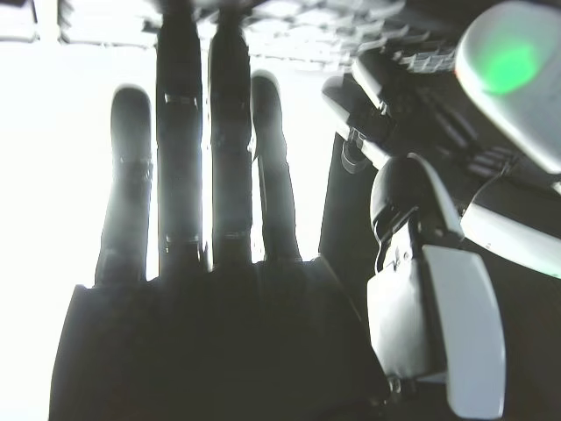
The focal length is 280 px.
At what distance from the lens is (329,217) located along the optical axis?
1.719 feet
